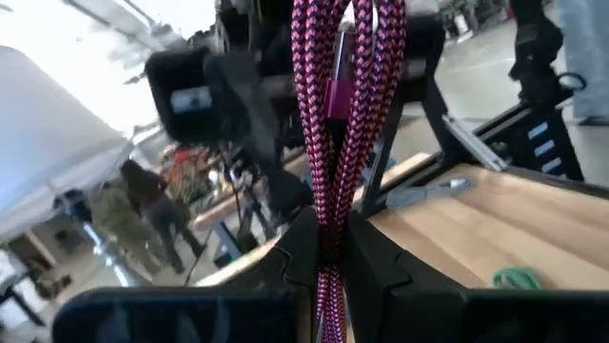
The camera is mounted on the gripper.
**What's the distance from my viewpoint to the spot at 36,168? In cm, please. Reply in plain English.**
It's about 38.8 cm away.

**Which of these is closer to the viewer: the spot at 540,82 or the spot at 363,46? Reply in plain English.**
The spot at 363,46 is closer.

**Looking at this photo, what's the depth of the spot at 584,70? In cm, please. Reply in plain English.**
206.1 cm.

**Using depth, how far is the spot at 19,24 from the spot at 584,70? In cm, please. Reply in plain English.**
538.2 cm

